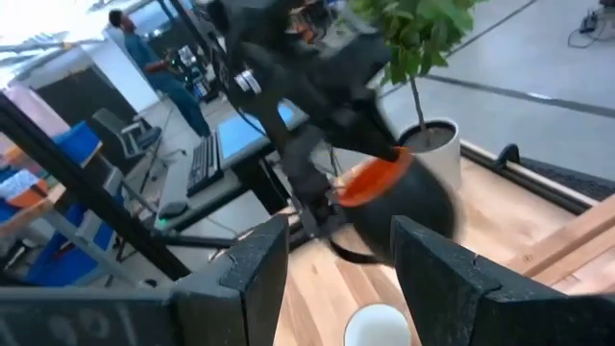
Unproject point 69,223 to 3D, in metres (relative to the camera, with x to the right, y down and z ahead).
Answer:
(-1.646, 0.331, 2.094)

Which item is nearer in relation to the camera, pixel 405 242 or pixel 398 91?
pixel 405 242

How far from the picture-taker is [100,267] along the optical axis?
244.7cm

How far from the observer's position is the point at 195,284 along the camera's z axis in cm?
6.1

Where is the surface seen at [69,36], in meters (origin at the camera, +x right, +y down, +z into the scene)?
(-3.410, -1.955, 4.338)

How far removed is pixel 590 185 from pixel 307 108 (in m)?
0.97

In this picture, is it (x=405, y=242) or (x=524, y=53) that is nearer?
(x=405, y=242)

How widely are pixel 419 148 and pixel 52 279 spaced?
280.6 centimetres

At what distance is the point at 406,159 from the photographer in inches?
12.16

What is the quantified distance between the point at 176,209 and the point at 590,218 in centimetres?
109.6

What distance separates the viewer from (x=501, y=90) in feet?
8.49

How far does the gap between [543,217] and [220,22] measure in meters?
0.61

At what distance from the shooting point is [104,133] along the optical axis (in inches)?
167.54

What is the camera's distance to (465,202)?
66.6cm

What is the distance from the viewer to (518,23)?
333.5 centimetres

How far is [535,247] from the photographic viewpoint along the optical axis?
0.35 m

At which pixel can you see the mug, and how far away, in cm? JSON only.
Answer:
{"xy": [399, 196], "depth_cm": 27.6}

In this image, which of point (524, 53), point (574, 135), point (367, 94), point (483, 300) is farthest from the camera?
point (524, 53)
